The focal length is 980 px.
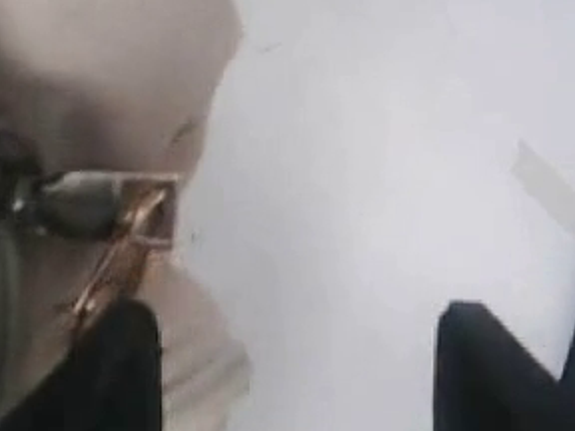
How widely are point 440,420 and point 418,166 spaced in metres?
0.277

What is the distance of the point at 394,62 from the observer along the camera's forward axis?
0.402 meters

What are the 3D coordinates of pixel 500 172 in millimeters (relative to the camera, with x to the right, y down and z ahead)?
(90, -18, 419)

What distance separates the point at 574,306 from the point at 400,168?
100mm

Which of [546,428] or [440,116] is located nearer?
[546,428]

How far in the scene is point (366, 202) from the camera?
0.368m

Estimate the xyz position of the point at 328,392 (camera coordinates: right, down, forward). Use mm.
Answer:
(13, 57, 331)

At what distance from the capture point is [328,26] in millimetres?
385

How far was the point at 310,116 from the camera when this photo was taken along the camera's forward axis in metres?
0.365

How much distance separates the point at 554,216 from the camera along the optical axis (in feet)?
1.415

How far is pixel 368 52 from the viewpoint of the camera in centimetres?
39.4

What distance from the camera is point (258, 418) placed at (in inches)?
12.28

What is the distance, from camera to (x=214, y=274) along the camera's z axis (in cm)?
31.8

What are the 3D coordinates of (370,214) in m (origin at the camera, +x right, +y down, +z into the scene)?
(0.031, 0.000, 0.367)

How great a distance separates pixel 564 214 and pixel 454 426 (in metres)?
0.343

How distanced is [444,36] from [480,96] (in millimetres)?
31

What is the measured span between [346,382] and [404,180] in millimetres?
87

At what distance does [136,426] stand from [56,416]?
15 mm

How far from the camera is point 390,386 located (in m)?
0.348
